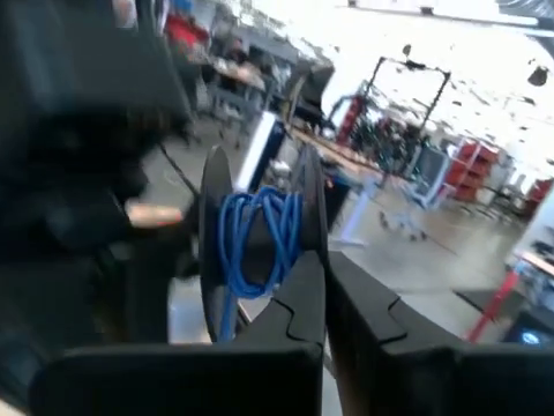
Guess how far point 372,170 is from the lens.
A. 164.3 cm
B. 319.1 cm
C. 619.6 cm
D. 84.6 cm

B.

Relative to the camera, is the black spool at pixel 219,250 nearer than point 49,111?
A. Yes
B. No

B.

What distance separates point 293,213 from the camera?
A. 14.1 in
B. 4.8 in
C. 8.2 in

B.

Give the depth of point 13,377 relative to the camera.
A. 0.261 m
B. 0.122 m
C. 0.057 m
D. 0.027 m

B.

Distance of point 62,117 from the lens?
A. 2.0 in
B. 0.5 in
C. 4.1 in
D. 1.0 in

C.

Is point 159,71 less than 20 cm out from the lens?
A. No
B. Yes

B.

